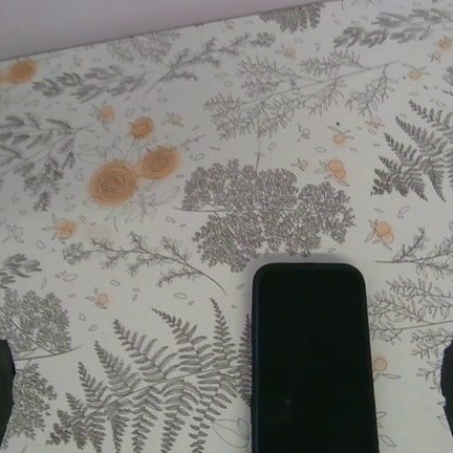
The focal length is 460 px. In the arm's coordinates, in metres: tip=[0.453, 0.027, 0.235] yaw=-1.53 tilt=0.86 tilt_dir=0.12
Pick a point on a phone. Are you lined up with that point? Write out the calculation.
Phone: at (311, 366)
Going straight down, the gripper lands at: (261, 390)
Offset right in the image ≈ 0.033 m
Offset up in the image ≈ 0.014 m
Image right, in the arm's axes = (cos(yaw), sin(yaw)) = (cos(-1.53), sin(-1.53)) = (0.041, -0.999)
Image up, in the arm's axes = (-sin(yaw), cos(yaw)) = (0.999, 0.041)
Move = offset right × image right + offset up × image up = 0.033 × (0.041, -0.999) + 0.014 × (0.999, 0.041) = (0.015, -0.032) m
Target = tip + move = (0.453, 0.027) + (0.015, -0.032) = (0.468, -0.005) m
Distance to move = √(0.015² + (-0.032)²) = 0.035 m
Lined up (within 0.02 m)? 0.035 ≥ 0.02, so no
